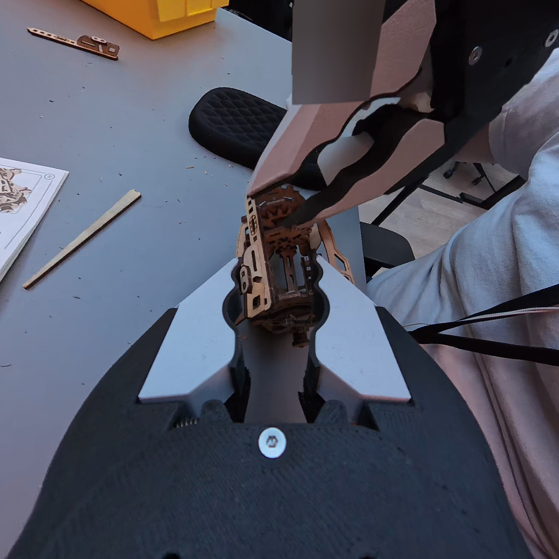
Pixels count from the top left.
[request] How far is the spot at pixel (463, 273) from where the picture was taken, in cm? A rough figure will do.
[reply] Close to 23 cm.
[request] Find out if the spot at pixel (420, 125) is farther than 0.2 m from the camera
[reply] No.
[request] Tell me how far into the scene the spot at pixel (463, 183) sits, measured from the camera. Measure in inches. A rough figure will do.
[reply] 88 in.
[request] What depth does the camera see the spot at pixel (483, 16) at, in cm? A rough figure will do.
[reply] About 9 cm from the camera.
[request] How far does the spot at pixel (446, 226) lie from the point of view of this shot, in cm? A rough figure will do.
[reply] Estimated at 178 cm.
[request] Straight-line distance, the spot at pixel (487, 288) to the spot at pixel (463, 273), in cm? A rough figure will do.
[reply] 3 cm
